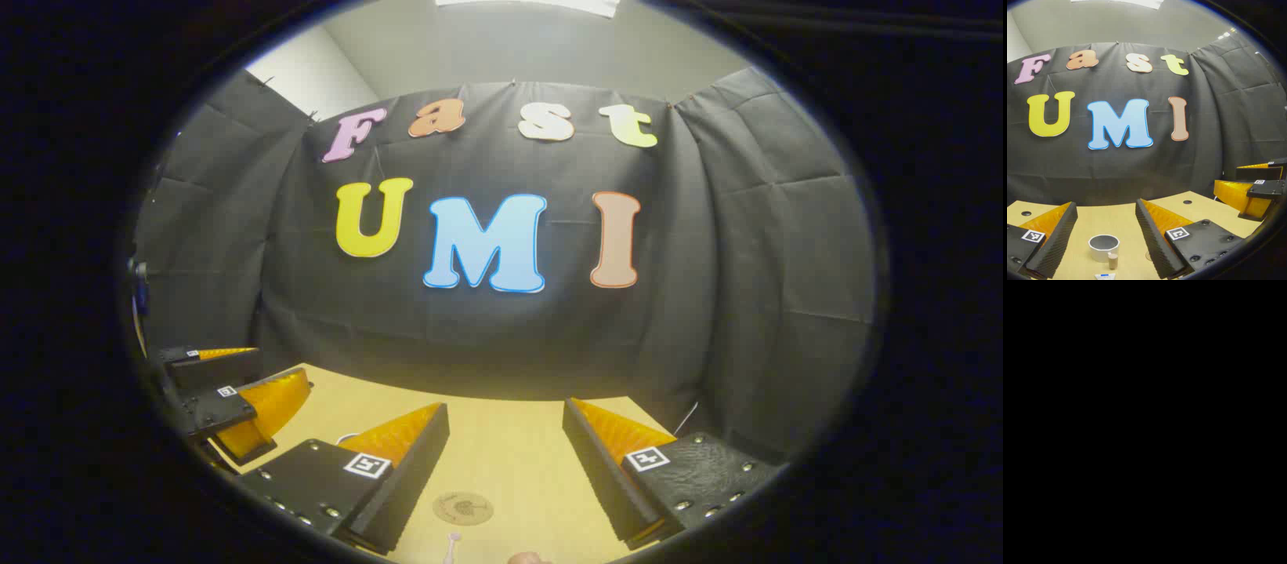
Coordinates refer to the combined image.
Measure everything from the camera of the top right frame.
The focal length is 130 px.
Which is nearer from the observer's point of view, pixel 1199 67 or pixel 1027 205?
pixel 1027 205

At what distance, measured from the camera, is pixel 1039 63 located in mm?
561

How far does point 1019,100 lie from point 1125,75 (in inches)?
30.69

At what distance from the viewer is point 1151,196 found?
792mm

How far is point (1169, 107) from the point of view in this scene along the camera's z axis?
0.876 meters

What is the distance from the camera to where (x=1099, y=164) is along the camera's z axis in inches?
27.38

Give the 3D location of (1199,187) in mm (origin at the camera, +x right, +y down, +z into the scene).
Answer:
(438, 391, 888)

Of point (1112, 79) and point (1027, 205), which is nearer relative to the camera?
point (1027, 205)

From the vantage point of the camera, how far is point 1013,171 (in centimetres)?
47.1

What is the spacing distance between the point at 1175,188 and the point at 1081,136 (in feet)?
2.412

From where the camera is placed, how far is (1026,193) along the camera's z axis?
1.608 feet

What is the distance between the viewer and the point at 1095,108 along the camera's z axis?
71.4 centimetres

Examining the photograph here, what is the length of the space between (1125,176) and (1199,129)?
2.054ft

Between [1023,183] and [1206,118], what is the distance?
53.71 inches

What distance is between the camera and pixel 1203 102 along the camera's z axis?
890mm

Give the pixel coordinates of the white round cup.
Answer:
[1103, 247]

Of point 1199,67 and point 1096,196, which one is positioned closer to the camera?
point 1096,196

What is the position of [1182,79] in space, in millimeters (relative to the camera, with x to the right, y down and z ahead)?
(325, -526, 902)
